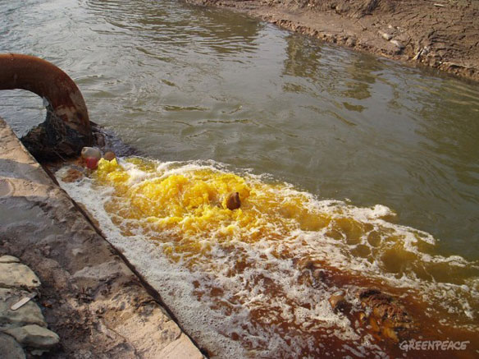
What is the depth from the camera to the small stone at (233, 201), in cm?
496.9
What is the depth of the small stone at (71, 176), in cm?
548.0
